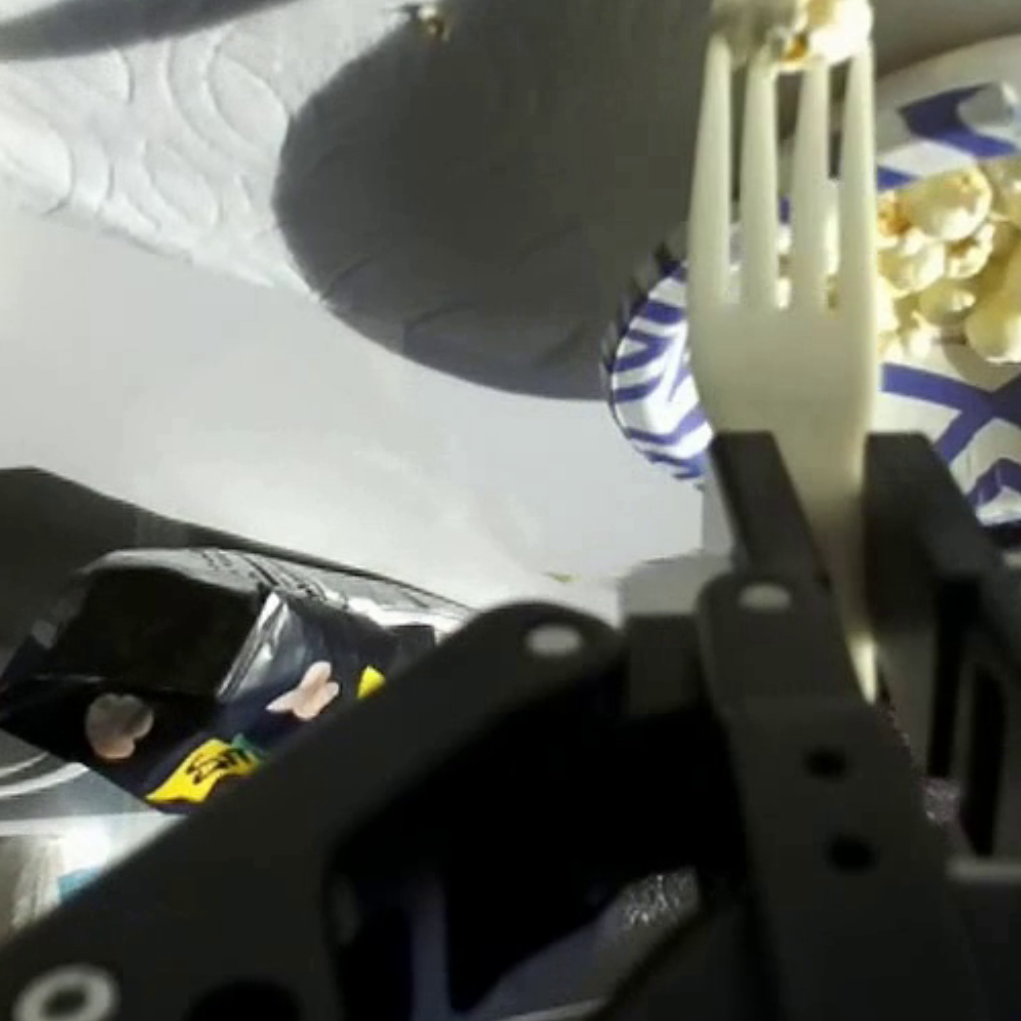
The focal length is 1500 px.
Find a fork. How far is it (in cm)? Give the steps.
Location: (782, 333)
Edges: (693, 365), (878, 365)
Apparent size = 878 − 693 = 185 px
Physical size ≈ 2.1 cm
Distance = focal length × physical size / apparent size = 1500 × 2.1 / 185 = 17.0 cm
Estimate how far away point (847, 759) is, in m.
0.10
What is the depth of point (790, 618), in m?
0.12
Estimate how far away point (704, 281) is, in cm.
18.2
